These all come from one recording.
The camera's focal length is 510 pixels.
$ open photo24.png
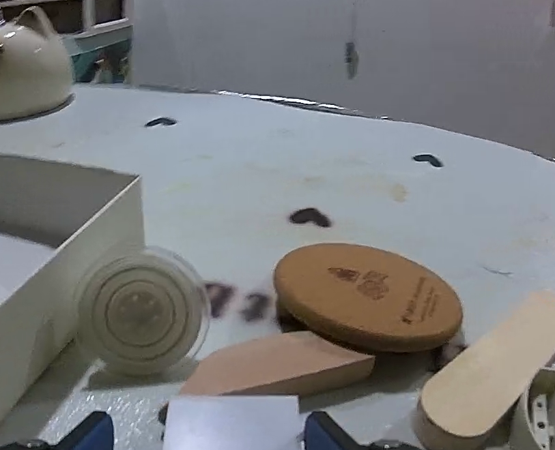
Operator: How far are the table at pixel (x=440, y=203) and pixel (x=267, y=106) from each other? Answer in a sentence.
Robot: As the crow flies, the table at pixel (x=440, y=203) to pixel (x=267, y=106) is 24.3 cm.
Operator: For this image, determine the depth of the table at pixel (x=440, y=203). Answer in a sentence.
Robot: The table at pixel (x=440, y=203) appears at a camera distance of 36.9 cm.
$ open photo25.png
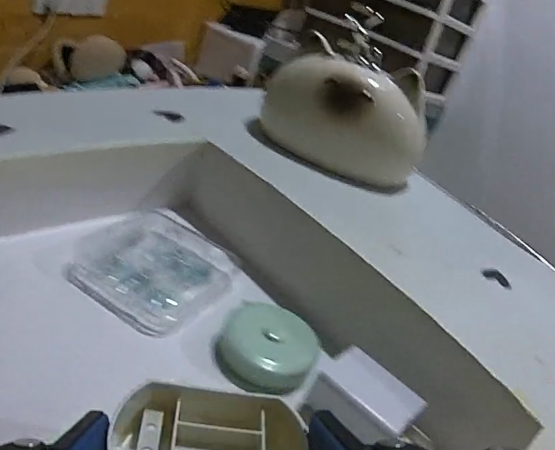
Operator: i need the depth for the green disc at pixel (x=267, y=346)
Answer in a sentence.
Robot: The camera is separated from the green disc at pixel (x=267, y=346) by 23.3 cm.
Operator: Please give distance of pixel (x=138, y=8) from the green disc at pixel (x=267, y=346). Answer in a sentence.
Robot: The Euclidean distance from pixel (x=138, y=8) to the green disc at pixel (x=267, y=346) measures 107.8 cm.
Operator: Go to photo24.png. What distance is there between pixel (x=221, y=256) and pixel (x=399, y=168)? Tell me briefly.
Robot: Between pixel (x=221, y=256) and pixel (x=399, y=168), the distance is 20.2 cm.
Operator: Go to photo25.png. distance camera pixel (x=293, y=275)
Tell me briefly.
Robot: Looking through the camera, pixel (x=293, y=275) is about 28.8 cm away.
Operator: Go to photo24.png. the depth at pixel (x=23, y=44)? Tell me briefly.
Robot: The photo places pixel (x=23, y=44) at a depth of 46.8 cm.
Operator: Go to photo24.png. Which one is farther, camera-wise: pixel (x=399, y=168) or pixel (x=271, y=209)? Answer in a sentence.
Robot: Measured from the camera, the farther of pixel (x=399, y=168) and pixel (x=271, y=209) is pixel (x=399, y=168).
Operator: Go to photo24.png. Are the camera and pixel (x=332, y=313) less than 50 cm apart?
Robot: Yes.
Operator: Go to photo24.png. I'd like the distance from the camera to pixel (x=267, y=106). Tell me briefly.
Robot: The distance between the lens and pixel (x=267, y=106) is 54.1 cm.
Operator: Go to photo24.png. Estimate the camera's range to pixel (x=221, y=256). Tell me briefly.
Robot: The range from the camera to pixel (x=221, y=256) is 28.6 cm.
